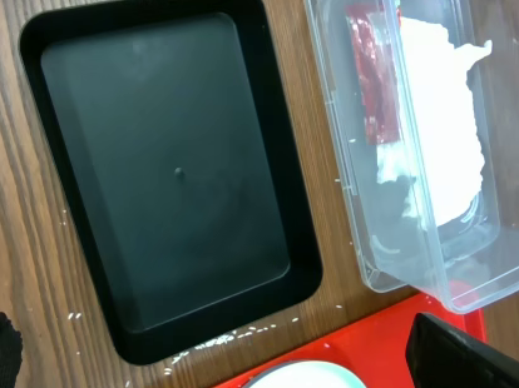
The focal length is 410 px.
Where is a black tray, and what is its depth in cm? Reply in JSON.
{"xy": [151, 66], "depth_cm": 34.0}
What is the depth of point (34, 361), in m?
0.328
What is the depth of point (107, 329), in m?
0.345
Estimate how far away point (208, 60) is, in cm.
35.5
